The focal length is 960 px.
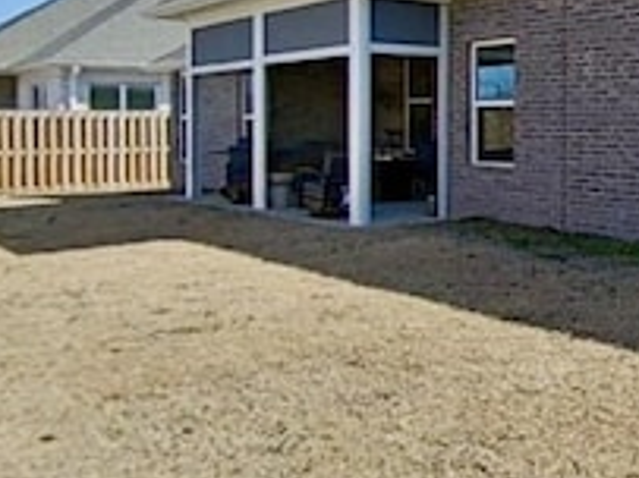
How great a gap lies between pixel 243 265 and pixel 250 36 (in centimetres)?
596

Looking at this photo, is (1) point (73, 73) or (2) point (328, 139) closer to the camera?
(2) point (328, 139)

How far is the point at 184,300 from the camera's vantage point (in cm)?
819

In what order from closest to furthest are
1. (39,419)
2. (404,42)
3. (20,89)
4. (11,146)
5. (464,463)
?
(464,463)
(39,419)
(404,42)
(11,146)
(20,89)

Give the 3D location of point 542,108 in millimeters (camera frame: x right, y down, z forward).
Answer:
(2563, -1497, 10771)

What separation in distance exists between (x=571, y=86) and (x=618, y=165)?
44.1 inches

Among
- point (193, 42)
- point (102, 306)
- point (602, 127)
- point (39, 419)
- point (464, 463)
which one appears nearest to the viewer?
point (464, 463)

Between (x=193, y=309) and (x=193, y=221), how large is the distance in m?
6.33

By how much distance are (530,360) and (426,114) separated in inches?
421

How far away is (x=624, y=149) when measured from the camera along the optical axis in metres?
9.69

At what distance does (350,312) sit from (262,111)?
7488mm

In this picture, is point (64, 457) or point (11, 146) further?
point (11, 146)

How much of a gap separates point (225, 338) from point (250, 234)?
5597 millimetres

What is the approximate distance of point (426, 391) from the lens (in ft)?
16.9

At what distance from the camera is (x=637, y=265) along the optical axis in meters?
8.31

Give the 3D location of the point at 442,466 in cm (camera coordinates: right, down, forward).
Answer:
(52, 93, 404)

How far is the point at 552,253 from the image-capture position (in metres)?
9.31

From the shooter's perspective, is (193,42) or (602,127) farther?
(193,42)

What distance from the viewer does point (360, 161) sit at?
12243 millimetres

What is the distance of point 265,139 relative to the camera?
48.2ft

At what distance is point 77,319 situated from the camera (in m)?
7.66

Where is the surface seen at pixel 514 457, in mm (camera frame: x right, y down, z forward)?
(826, 917, 4057)

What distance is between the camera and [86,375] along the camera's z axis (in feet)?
19.7
